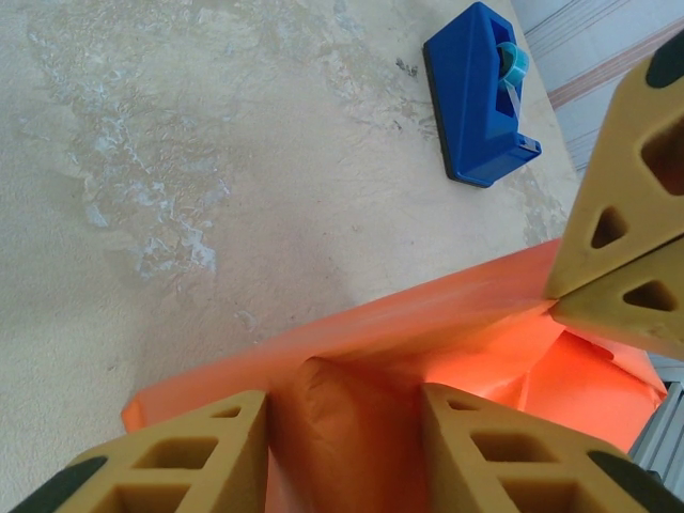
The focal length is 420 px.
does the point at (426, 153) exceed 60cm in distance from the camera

Nope

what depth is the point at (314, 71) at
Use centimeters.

Approximately 31.7cm.

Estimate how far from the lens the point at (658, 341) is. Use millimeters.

63mm, roughly.

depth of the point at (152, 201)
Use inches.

Depth: 8.5in.

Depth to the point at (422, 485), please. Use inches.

It's 3.3in away.

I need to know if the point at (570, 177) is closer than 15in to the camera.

Nope

